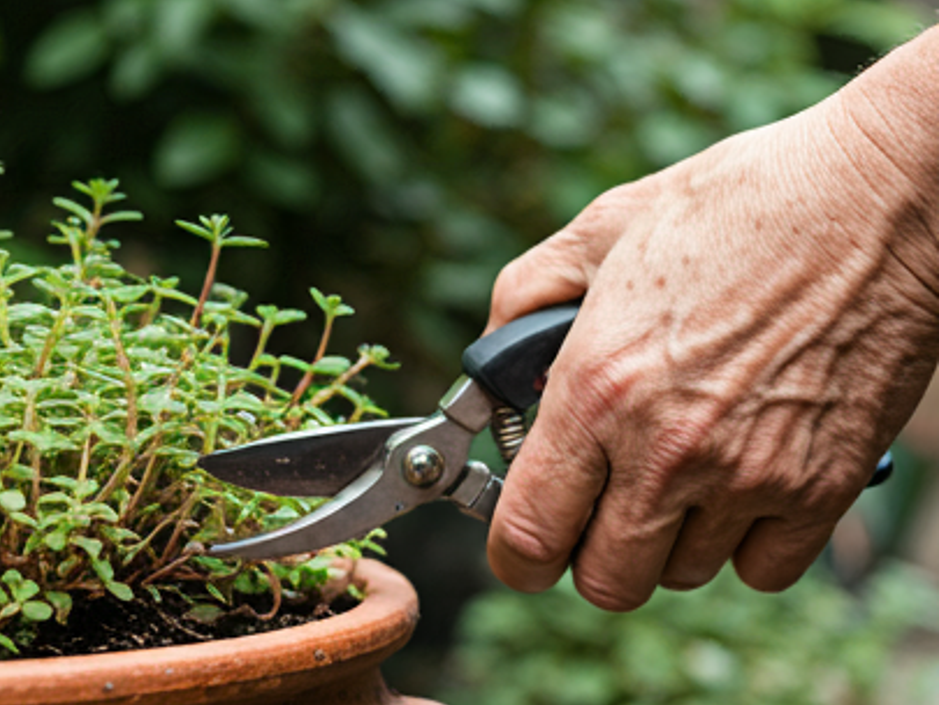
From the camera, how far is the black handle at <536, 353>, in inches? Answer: 26.2
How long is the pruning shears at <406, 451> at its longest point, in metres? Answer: 0.217
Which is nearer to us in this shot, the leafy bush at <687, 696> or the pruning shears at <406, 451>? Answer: pruning shears
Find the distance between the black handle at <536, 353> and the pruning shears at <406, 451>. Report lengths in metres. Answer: 0.055
